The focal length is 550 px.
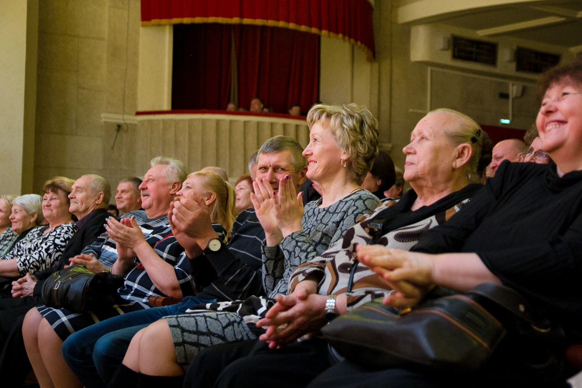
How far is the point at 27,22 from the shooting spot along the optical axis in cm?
635

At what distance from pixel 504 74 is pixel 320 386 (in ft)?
28.4

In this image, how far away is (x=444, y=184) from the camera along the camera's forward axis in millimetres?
1609

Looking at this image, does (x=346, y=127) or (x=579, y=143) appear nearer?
(x=579, y=143)

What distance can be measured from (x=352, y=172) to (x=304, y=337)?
797 millimetres

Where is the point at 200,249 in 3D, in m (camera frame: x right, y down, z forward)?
(-0.34, 0.21, 2.08)

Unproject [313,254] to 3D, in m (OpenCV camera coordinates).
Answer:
(0.07, 0.19, 1.74)

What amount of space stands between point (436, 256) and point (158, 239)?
5.36ft

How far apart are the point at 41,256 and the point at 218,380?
215 cm

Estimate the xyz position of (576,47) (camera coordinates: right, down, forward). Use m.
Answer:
(4.68, -2.40, 9.07)

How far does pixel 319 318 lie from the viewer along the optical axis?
1.45m

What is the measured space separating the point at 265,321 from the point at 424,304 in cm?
46

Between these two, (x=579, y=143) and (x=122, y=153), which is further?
(x=122, y=153)

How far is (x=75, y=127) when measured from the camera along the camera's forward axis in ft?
22.7

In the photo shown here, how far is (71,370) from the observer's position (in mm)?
2230

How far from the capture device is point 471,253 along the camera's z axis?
3.76ft

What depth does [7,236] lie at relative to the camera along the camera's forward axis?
402 cm

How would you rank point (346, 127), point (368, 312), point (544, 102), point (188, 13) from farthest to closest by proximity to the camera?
point (188, 13), point (346, 127), point (544, 102), point (368, 312)

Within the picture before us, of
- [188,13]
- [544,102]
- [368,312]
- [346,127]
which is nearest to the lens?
[368,312]

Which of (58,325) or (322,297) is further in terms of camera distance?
(58,325)

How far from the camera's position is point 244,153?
6.96 meters

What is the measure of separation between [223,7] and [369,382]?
20.7ft

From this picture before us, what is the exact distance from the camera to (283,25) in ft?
22.7
